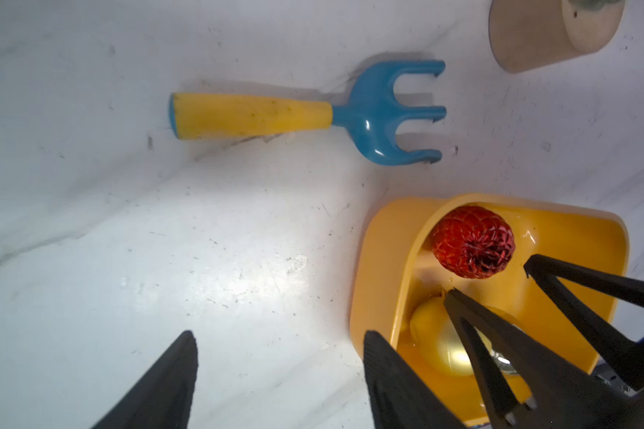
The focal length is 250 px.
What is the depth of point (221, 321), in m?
0.19
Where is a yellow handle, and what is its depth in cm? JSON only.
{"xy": [206, 115], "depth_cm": 14.5}
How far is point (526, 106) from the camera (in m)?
0.25
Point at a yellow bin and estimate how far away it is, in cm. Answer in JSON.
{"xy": [401, 275], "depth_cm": 15.3}
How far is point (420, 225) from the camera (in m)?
0.16
